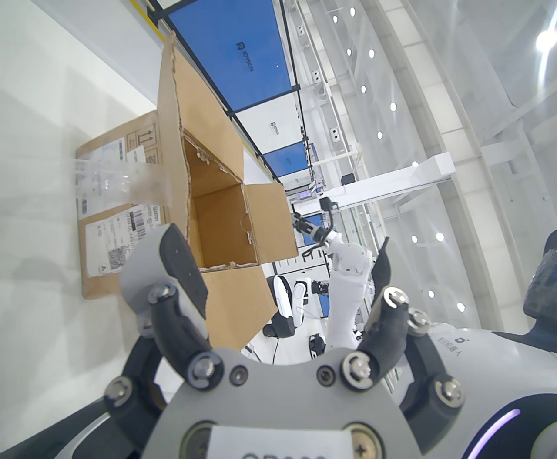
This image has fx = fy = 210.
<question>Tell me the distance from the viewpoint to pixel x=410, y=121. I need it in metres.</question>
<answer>4.64 metres</answer>
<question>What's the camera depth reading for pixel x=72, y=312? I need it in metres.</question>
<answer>0.25 metres</answer>
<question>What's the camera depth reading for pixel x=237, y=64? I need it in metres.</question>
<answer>2.26 metres</answer>
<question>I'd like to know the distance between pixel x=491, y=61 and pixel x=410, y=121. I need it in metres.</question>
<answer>1.75 metres</answer>
